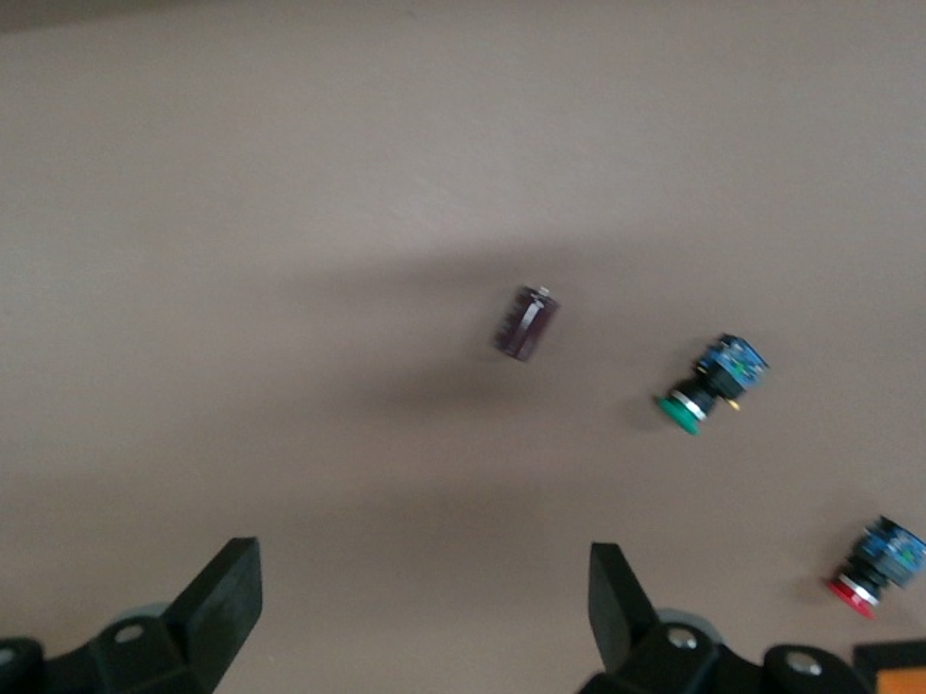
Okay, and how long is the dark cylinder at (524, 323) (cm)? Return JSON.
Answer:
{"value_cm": 5.7}
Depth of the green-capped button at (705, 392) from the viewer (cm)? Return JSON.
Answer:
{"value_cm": 42.7}
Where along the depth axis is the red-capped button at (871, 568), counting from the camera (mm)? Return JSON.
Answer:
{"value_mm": 463}
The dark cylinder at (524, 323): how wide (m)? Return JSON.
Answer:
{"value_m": 0.033}
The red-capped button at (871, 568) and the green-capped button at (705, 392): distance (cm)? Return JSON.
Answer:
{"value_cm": 22.0}
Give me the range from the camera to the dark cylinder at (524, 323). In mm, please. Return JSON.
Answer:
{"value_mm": 415}
